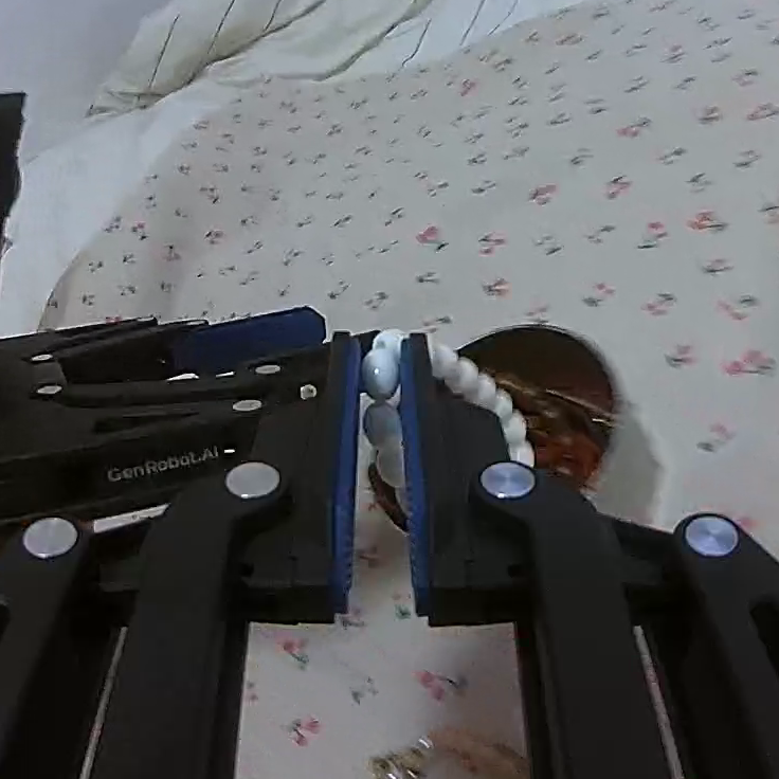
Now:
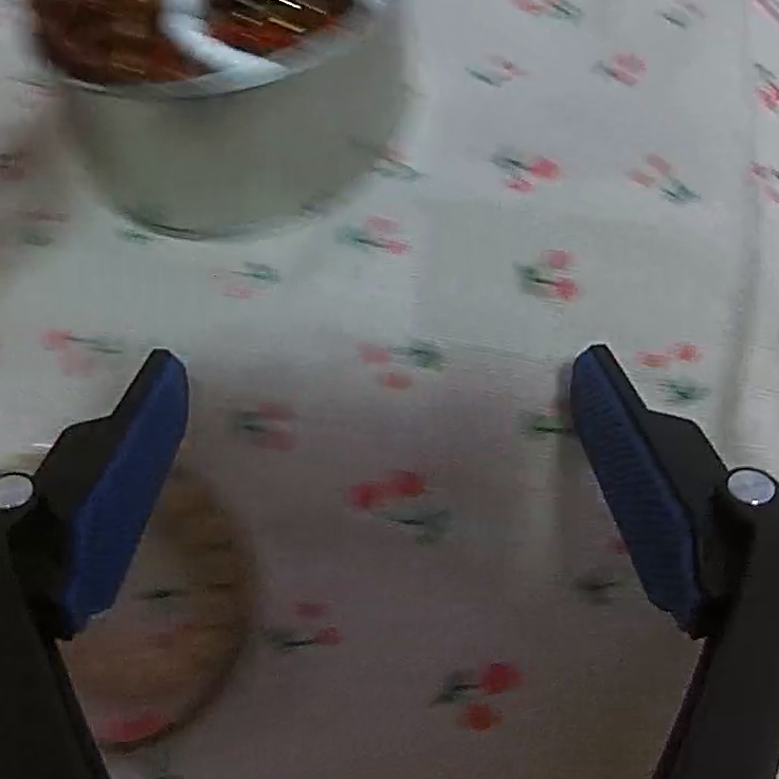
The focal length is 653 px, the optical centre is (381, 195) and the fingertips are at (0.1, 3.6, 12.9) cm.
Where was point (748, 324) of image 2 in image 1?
out of view
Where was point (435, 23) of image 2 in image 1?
[668, 399]
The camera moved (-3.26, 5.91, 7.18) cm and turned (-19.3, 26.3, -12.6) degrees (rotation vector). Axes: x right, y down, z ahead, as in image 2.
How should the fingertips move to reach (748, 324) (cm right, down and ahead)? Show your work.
Same point in image 1: out of view, so can't triangulate
Depth ≈ 11.9 cm
Right of the camera ≈ 7.7 cm
Down from the camera ≈ 2.7 cm
Offset = (right, down, depth) - fingertips = (7.7, 2.7, 11.9) - (0.1, 3.6, 12.9) = (7.6, -0.9, -1.0) cm
Between the fingers? no
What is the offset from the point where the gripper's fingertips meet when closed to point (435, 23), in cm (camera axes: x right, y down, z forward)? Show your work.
Same point in image 1: (668, 399)
Lens distortion: too large to triangulate
Depth ≈ 19.7 cm
Right of the camera = (x - centre x) × depth / focal length = (435 - 381) × 19.7 / 653 = 1.6 cm
Down from the camera = (y - centre y) × depth / focal length = (23 - 195) × 19.7 / 653 = -5.2 cm
Offset = (right, down, depth) - fingertips = (1.6, -5.2, 19.7) - (0.1, 3.6, 12.9) = (1.5, -8.8, 6.8) cm
Between the fingers? no
